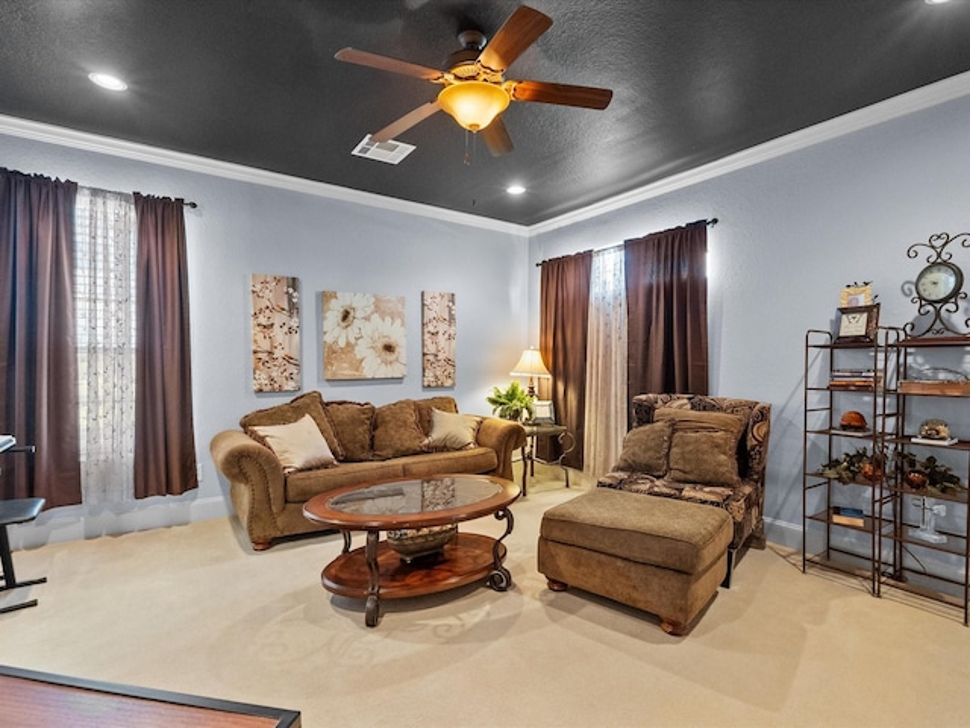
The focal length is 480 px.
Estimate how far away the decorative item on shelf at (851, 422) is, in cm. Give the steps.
Opposite edges: (839, 422), (867, 422)
Physical span ≈ 16.8 cm
Apparent span = 867 - 839 = 28 px
Distance = focal length · physical span / apparent span = 480 · 16.8 / 28 = 288.0 cm
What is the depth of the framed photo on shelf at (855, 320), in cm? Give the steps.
Opposite edges: (835, 322), (878, 322)
Physical span ≈ 25.8 cm
Apparent span = 878 - 835 = 43 px
Distance = focal length · physical span / apparent span = 480 · 25.8 / 43 = 288.0 cm
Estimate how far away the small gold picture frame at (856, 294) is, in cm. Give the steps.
Opposite edges: (839, 294), (874, 294)
Physical span ≈ 22.2 cm
Apparent span = 874 - 839 = 35 px
Distance = focal length · physical span / apparent span = 480 · 22.2 / 35 = 304.5 cm
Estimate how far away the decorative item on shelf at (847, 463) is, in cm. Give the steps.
Opposite edges: (819, 470), (883, 468)
Physical span ≈ 37.9 cm
Apparent span = √((883 - 819)² + (470 - 468)²) = 64 px
Distance = focal length · physical span / apparent span = 480 · 37.9 / 64 = 284.2 cm
